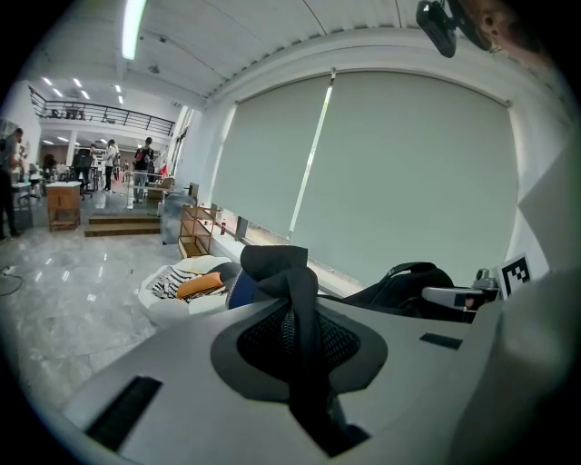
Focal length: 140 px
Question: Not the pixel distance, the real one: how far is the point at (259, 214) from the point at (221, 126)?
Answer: roughly 5.9 feet

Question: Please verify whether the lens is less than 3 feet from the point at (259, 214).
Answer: no

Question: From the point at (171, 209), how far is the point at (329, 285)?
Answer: roughly 7.7 feet

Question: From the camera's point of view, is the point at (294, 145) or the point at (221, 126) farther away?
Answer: the point at (221, 126)

